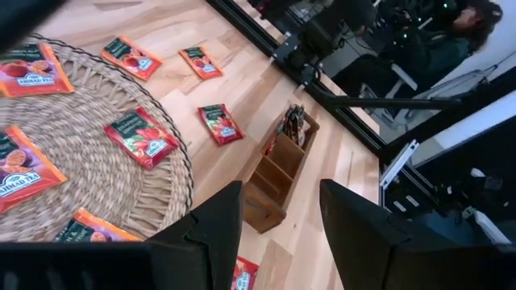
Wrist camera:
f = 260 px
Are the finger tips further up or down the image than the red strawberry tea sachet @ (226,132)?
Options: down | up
down
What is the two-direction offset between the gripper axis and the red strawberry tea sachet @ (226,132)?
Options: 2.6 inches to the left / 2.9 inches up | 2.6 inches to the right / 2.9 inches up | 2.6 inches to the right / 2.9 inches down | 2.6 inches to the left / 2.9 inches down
2.6 inches to the left / 2.9 inches down
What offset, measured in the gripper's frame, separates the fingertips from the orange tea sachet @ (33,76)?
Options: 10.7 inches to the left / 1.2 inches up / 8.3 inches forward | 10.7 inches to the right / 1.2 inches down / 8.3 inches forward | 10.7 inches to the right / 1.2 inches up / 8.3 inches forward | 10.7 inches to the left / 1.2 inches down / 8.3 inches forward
10.7 inches to the left / 1.2 inches up / 8.3 inches forward
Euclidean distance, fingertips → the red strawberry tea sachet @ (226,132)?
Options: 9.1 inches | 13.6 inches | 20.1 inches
13.6 inches
